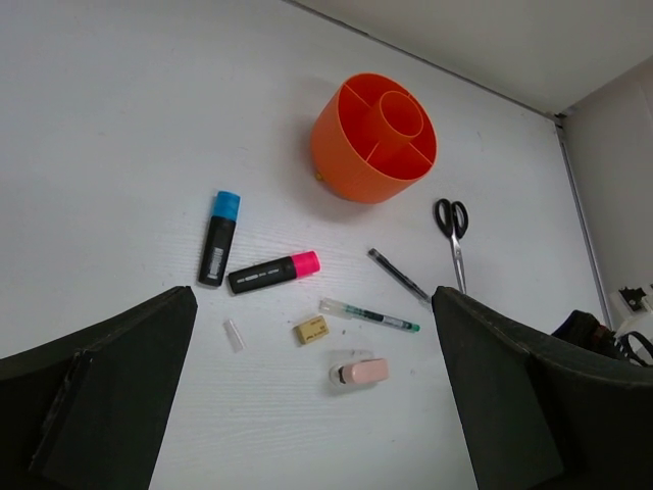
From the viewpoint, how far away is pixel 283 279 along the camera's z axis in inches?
17.34

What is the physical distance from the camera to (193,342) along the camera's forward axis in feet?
1.274

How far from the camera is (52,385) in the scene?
0.242ft

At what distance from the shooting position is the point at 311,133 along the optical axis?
50.4 centimetres

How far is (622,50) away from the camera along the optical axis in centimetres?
72.8

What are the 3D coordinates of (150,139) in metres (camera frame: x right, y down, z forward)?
(-0.193, -0.120, 0.429)

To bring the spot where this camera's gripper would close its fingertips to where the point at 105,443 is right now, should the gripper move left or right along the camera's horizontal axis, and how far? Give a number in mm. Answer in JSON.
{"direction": "left", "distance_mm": 46}

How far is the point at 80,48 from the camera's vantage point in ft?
1.382

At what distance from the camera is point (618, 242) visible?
2.617 ft

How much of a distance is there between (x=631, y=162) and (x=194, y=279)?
2.848 ft

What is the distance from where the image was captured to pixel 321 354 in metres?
0.448

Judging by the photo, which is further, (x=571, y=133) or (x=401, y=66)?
(x=571, y=133)

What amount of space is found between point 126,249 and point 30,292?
84 mm

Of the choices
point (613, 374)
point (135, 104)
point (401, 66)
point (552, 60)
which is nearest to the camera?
point (613, 374)

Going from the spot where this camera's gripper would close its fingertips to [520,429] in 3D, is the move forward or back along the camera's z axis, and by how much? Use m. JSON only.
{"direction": "back", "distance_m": 0.065}

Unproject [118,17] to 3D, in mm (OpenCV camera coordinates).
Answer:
(-242, -267, 453)

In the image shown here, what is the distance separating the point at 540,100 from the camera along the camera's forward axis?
0.853m

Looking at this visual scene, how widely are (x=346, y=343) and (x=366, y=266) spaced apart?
10.4 centimetres

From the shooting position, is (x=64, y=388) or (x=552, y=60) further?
(x=552, y=60)

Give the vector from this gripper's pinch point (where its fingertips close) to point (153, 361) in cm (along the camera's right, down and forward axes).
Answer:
(-4.5, 1.6, -3.4)

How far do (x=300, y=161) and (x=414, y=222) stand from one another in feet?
0.618

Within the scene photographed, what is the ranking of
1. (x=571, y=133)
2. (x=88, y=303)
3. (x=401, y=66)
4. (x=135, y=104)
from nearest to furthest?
(x=88, y=303) → (x=135, y=104) → (x=401, y=66) → (x=571, y=133)

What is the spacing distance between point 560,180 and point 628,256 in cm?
19.7

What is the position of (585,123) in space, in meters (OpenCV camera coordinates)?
(0.577, -0.288, 0.892)

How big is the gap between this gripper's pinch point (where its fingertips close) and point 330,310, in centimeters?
32.5

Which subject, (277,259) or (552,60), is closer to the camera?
(277,259)

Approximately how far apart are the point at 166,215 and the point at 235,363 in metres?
0.167
